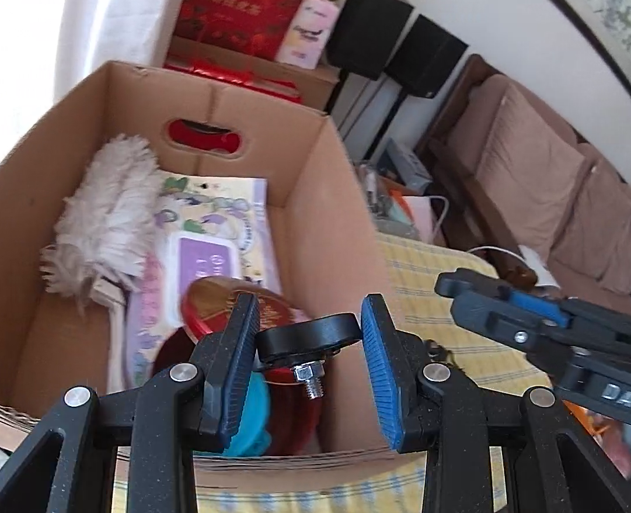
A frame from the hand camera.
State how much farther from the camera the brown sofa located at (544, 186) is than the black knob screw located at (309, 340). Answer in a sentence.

Along the optical axis, the brown sofa located at (544, 186) lies beyond the black knob screw located at (309, 340) by 98.0 cm.

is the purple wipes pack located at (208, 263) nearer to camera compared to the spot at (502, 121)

Yes.

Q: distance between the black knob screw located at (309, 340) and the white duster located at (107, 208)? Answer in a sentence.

The distance of the black knob screw located at (309, 340) from the white duster located at (107, 208) is about 24.8 cm.

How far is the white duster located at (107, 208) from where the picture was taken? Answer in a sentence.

The estimated depth of the white duster located at (107, 208) from the camera is 27.1 cm.

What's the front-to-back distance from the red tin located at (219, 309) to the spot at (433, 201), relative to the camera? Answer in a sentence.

The depth of the spot at (433, 201) exceeds that of the red tin located at (219, 309) by 81.4 cm.

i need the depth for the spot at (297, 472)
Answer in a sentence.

The distance between the camera and the spot at (297, 472) comes out to 12.9 cm.

